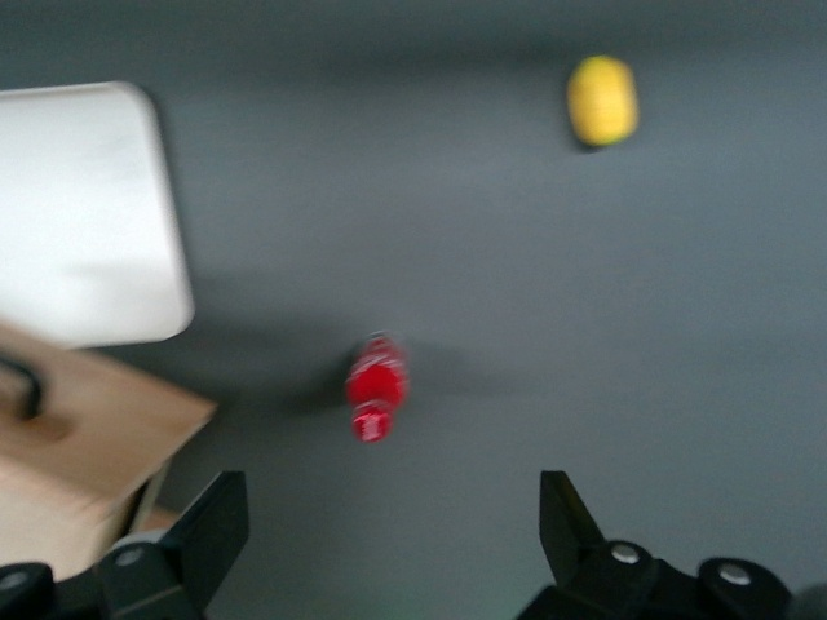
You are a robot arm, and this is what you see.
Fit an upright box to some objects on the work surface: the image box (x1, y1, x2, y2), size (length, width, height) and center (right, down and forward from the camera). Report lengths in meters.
- red bottle: [346, 333, 408, 443]; [0.054, 0.042, 0.185]; [-0.035, 0.064, 0.489] m

